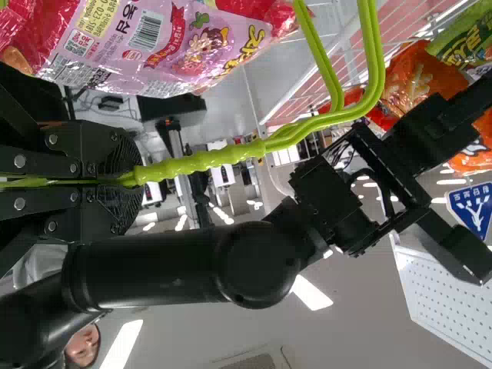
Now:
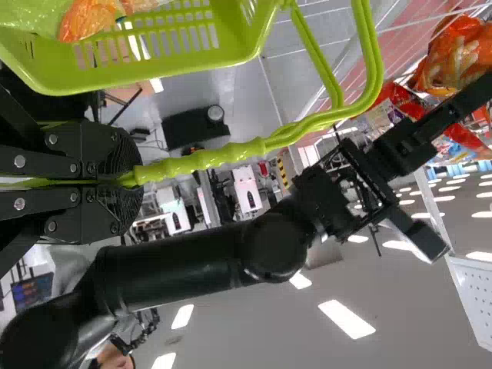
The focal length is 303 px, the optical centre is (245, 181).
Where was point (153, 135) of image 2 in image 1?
[126, 104]
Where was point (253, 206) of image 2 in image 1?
[226, 181]
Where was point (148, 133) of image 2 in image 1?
[121, 102]
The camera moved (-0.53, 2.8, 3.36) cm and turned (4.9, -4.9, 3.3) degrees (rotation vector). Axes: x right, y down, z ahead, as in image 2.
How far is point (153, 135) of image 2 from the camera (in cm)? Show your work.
Same point in image 1: (126, 104)
Lens distortion: small
Corrected for the turn = (126, 104) rotated by (-4.9, 4.9, -3.3) degrees = (153, 139)
Disparity in y = 139 - 135 = 4 px, too small to triangulate
Depth: about 295.1 cm
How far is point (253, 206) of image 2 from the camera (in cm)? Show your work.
Same point in image 1: (226, 181)
Lens distortion: small
Corrected for the turn = (226, 181) rotated by (-4.9, 4.9, -3.3) degrees = (253, 207)
Disparity in y = 207 - 206 = 1 px, too small to triangulate
Depth: about 616.5 cm
